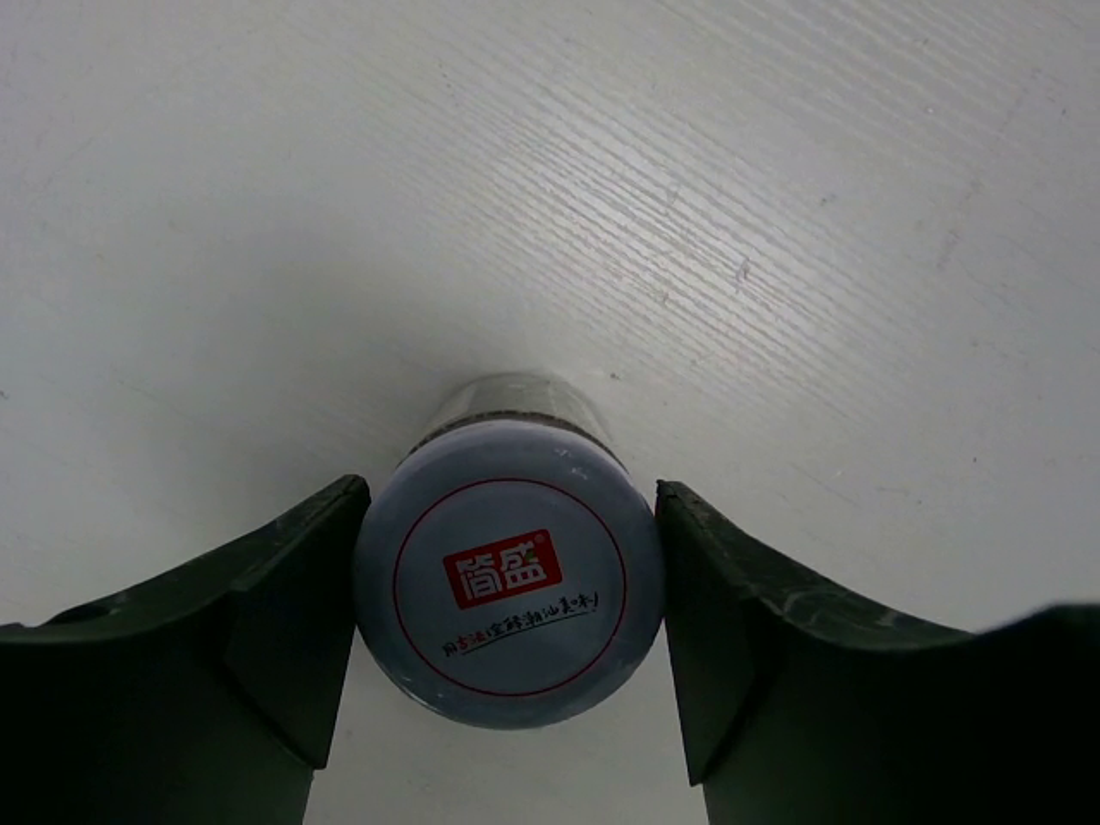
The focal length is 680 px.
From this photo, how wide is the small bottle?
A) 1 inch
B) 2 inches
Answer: B
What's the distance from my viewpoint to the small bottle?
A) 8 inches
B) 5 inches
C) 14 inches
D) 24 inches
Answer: B
